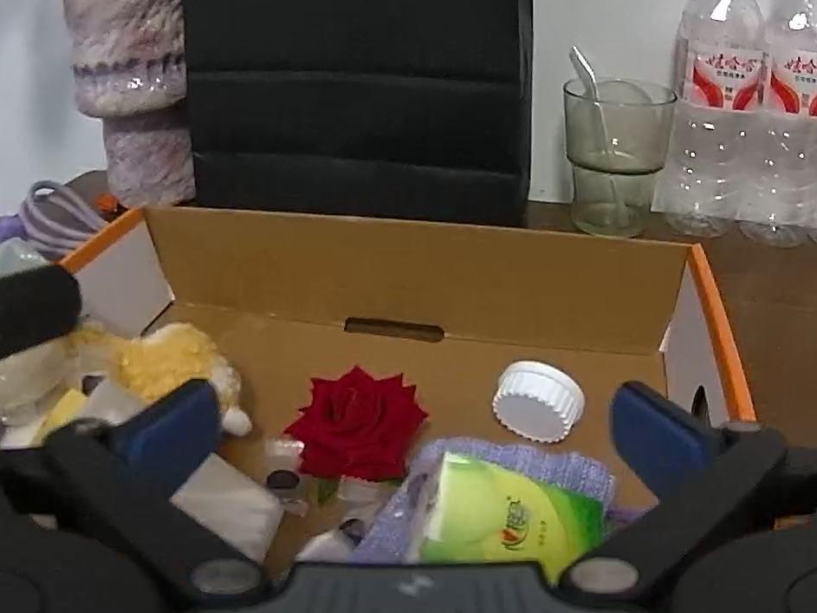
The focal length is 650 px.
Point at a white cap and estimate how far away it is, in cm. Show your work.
Position in the image: (542, 401)
Edges: (497, 382), (578, 422)
Size in pixels = √((578 - 497)² + (422 - 382)²) = 90 px
Physical size ≈ 4.0 cm
Depth = focal length · physical size / size in pixels = 650 · 4.0 / 90 = 28.9 cm
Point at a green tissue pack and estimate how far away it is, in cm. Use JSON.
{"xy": [504, 516], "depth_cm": 20.1}
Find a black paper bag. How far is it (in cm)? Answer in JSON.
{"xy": [359, 0], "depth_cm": 41.1}
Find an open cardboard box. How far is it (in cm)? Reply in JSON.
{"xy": [415, 269], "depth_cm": 35.2}
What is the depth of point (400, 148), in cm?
44.5
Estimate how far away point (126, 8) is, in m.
0.457
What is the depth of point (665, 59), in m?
0.477
